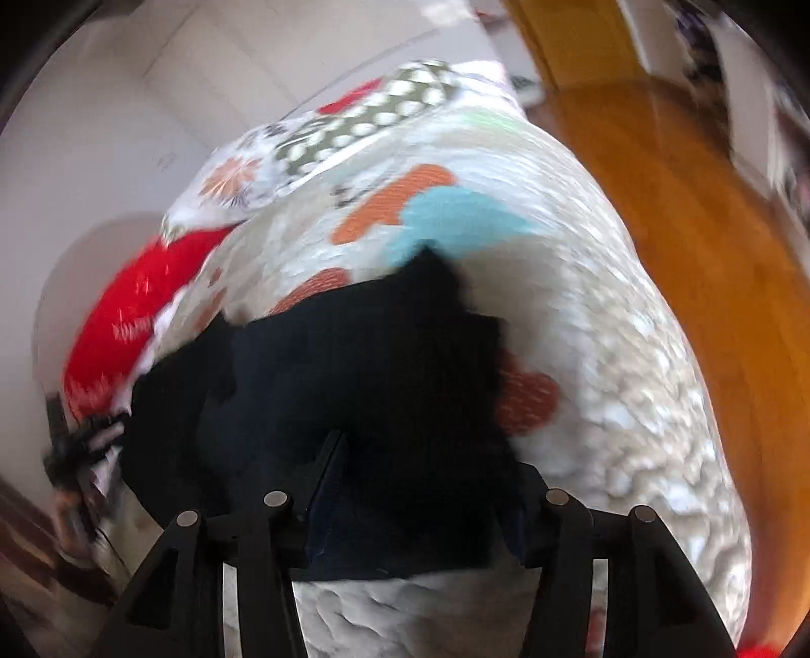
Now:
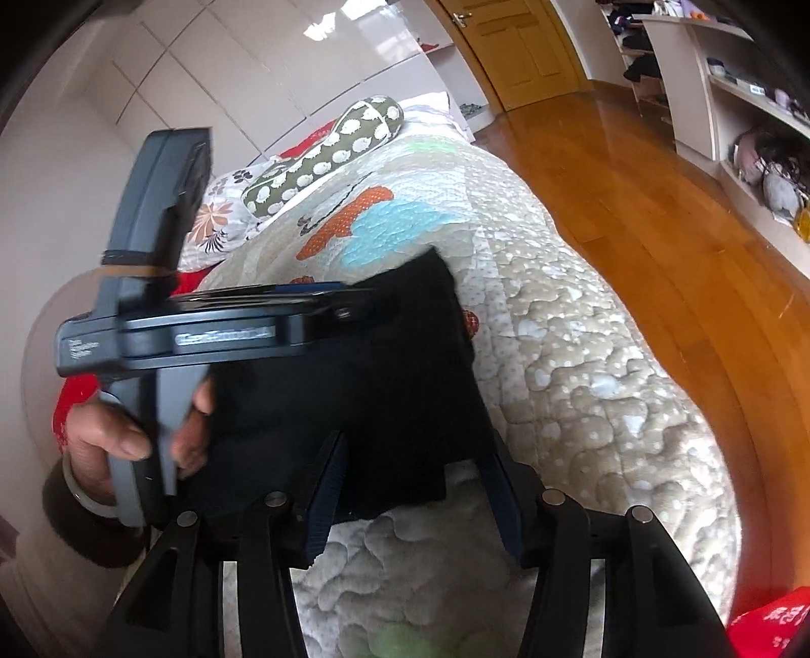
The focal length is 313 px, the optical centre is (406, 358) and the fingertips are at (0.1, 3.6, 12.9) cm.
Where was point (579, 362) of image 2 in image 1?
[661, 463]
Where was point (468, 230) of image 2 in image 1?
[551, 247]
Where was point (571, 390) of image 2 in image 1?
[648, 501]
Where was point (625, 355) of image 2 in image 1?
[700, 453]
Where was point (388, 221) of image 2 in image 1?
[450, 215]
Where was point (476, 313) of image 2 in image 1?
[560, 382]
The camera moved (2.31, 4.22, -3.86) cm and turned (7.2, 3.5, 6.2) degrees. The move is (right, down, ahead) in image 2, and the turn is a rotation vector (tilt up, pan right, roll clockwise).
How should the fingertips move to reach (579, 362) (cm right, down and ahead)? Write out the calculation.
In image 1: (661, 463)
Lens distortion: too large to triangulate
Depth ≈ 13.1 cm
Right of the camera ≈ 8.1 cm
Down from the camera ≈ 0.2 cm
From the fingertips = (right, down, depth) - fingertips = (8.1, 0.2, 13.1) - (0.1, 3.6, 12.9) = (8.0, -3.4, 0.2) cm
If I closed now, would that point be between the fingertips? no
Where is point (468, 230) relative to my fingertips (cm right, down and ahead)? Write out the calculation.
In image 1: (551, 247)
Lens distortion: large, but it mostly cancels out here
Corrected for the turn = (551, 247) rotated by (-7.2, -3.5, -6.2) degrees = (514, 279)
Shift in y = 279 - 230 = 49 px
Pixels from centre = 279 - 358 = -79 px
Depth = (focal length * move down - pixels from centre * move ahead) / shift = (313 * 4.22 - (-79) * (-3.86)) / 49 = (1320.86 - 304.94) / 49 = 1015.92 / 49 = 20.7 cm
Right of the camera ≈ 4.4 cm
Down from the camera ≈ -9.2 cm
From the fingertips = (right, down, depth) - fingertips = (4.4, -9.2, 20.7) - (0.1, 3.6, 12.9) = (4.3, -12.8, 7.8) cm
If I closed now, would that point be between the fingertips? no
